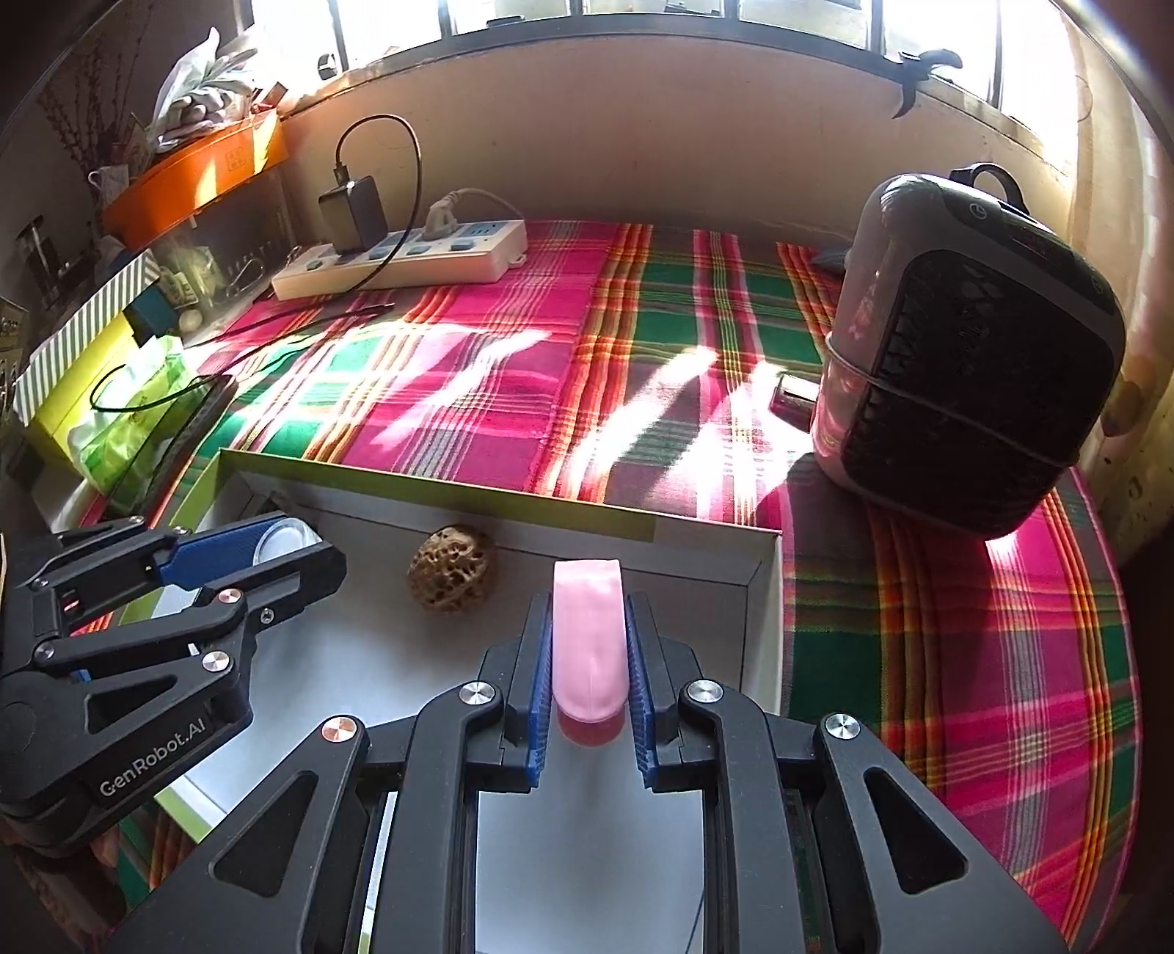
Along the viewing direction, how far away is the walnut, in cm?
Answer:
~13 cm
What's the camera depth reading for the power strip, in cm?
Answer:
~28 cm
